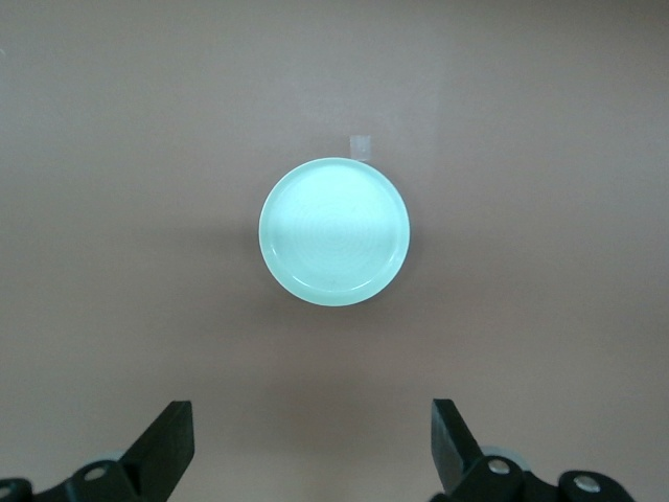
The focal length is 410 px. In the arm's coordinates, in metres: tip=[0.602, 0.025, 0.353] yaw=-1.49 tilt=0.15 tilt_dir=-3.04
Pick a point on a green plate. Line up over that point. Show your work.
Green plate: at (335, 232)
Going straight down, the gripper lands at: (328, 237)
Offset right in the image ≈ 0.008 m
Offset up in the image ≈ 0.005 m
Image right, in the arm's axes = (cos(yaw), sin(yaw)) = (cos(-1.49), sin(-1.49)) = (0.081, -0.997)
Image up, in the arm's axes = (-sin(yaw), cos(yaw)) = (0.997, 0.081)
Move = offset right × image right + offset up × image up = 0.008 × (0.081, -0.997) + 0.005 × (0.997, 0.081) = (0.006, -0.008) m
Goal = tip + move = (0.602, 0.025) + (0.006, -0.008) = (0.608, 0.017) m
Distance to move = √(0.006² + (-0.008)²) = 0.010 m
Lined up to begin with (within 0.02 m)? 0.010 < 0.02, so yes
